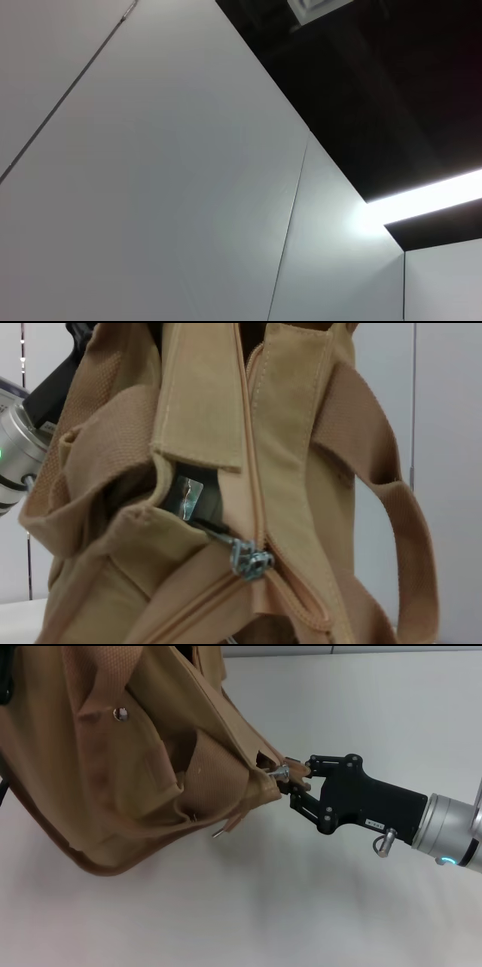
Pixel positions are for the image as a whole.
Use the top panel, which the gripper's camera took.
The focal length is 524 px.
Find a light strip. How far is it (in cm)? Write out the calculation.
Location: (447, 194)
Edges: (437, 182), (444, 208)
Apparent size = sqrt((444 - 437)**2 + (208 - 182)**2) = 27 px
Actual size ~ 16.4 cm
Depth = focal length * actual size / apparent size = 524 * 16.4 / 27 = 318.3 cm
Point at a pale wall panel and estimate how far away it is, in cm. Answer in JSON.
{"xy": [129, 259], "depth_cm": 57.9}
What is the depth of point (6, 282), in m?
0.47
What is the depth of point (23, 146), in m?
0.52
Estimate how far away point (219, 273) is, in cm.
69.1
